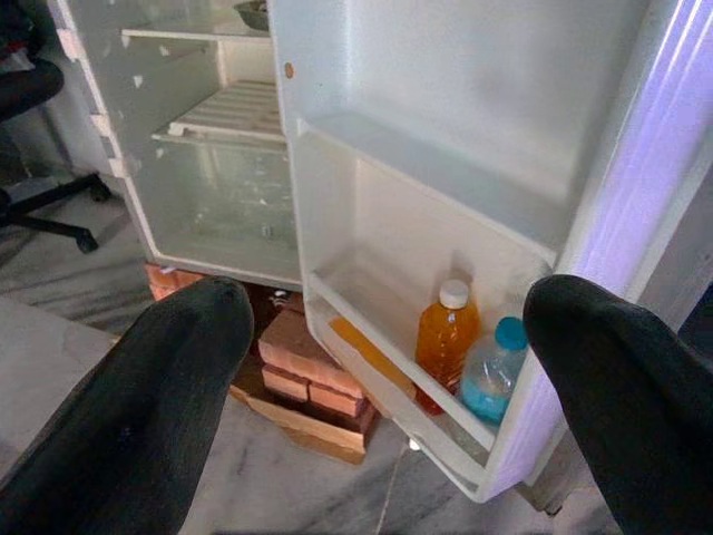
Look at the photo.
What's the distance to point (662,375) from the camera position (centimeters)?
6.3 centimeters.
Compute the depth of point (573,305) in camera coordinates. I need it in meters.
0.086 meters.
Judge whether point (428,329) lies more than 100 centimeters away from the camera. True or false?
False.
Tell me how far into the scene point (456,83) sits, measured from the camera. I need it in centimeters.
38.2 centimeters.
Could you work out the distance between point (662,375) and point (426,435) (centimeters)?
47.5 centimeters.
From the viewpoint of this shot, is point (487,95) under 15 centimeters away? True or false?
False.
